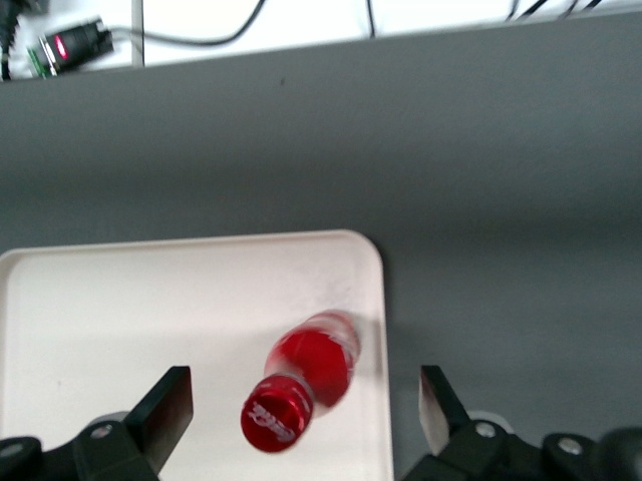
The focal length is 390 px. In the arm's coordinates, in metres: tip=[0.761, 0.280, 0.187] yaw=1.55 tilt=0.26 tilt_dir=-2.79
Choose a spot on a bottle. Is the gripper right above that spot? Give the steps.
Bottle: pixel (303, 411)
Where the gripper would land: (321, 345)
Gap right in the image ≈ -0.003 m
Gap up in the image ≈ -0.020 m
Image right, in the arm's axes = (cos(yaw), sin(yaw)) = (cos(1.55), sin(1.55)) = (0.021, 1.000)
Image up, in the arm's axes = (-sin(yaw), cos(yaw)) = (-1.000, 0.021)
Move = gap right × image right + gap up × image up = -0.003 × (0.021, 1.000) + (-0.020) × (-1.000, 0.021) = (0.020, -0.003) m
Target = tip + move = (0.761, 0.280) + (0.020, -0.003) = (0.781, 0.277) m
Distance to move = √(0.020² + (-0.003)²) = 0.02022 m
Lined up (within 0.02 m)? 0.02022 ≥ 0.02, so no
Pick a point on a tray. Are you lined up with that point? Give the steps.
Tray: pixel (151, 312)
Where the gripper would land: (321, 345)
Gap right in the image ≈ -0.172 m
Gap up in the image ≈ 0.012 m
Image right, in the arm's axes = (cos(yaw), sin(yaw)) = (cos(1.55), sin(1.55)) = (0.021, 1.000)
Image up, in the arm's axes = (-sin(yaw), cos(yaw)) = (-1.000, 0.021)
Move = gap right × image right + gap up × image up = -0.172 × (0.021, 1.000) + 0.012 × (-1.000, 0.021) = (-0.016, -0.172) m
Target = tip + move = (0.761, 0.280) + (-0.016, -0.172) = (0.745, 0.108) m
Distance to move = √((-0.016)² + (-0.172)²) = 0.173 m
Lined up (within 0.02 m)? 0.173 ≥ 0.02, so no
